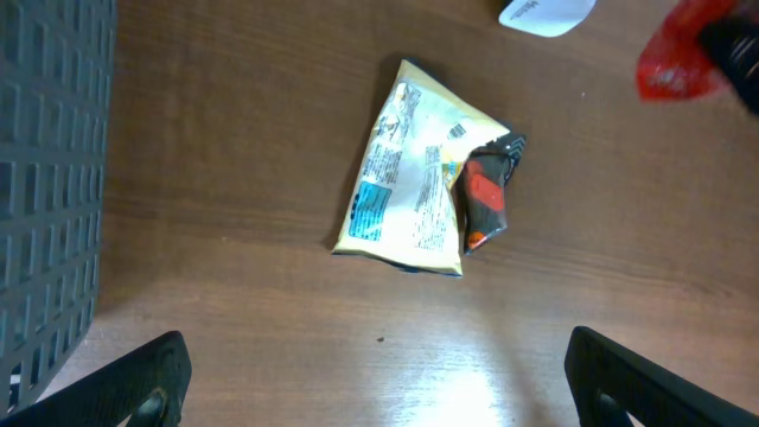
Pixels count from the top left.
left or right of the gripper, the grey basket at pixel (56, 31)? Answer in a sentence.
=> In this image, the grey basket at pixel (56, 31) sits on the gripper's left.
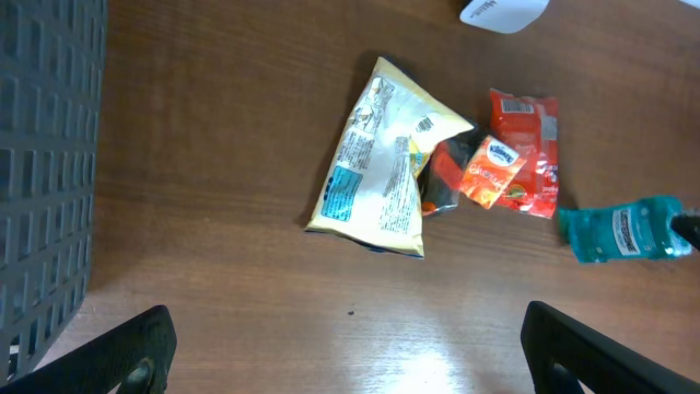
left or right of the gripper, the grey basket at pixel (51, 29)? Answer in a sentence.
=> In this image, the grey basket at pixel (51, 29) sits on the gripper's left.
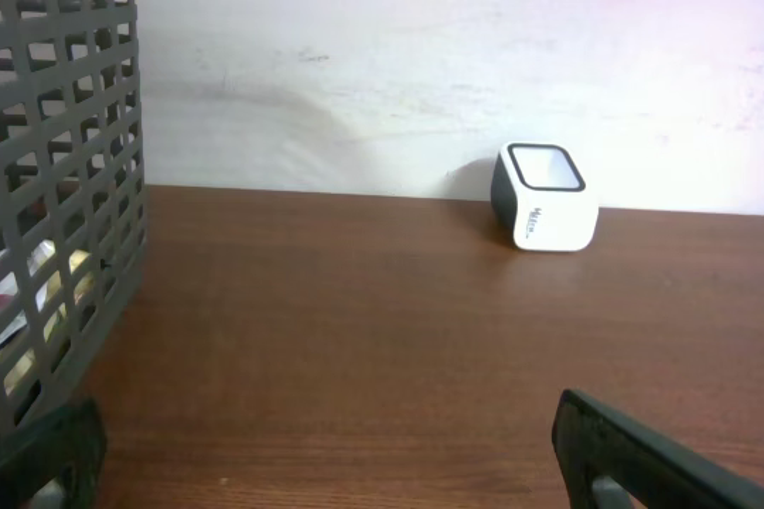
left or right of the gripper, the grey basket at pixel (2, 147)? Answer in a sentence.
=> In this image, the grey basket at pixel (2, 147) sits on the gripper's left.
